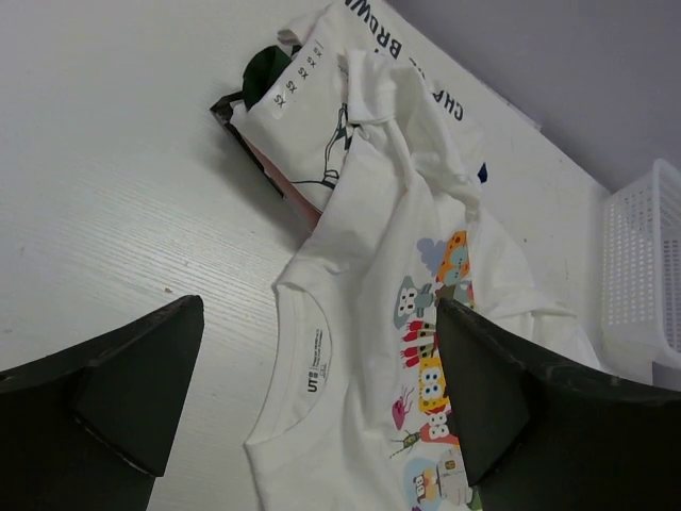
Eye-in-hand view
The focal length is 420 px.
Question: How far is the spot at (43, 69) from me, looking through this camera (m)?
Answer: 0.360 metres

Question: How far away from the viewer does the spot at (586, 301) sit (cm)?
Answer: 70.2 centimetres

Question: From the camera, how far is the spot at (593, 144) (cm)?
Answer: 75.4 centimetres

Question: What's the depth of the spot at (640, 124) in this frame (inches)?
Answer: 26.9 inches

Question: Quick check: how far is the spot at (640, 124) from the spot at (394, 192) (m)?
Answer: 0.551 metres

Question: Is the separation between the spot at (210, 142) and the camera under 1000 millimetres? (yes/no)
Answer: yes

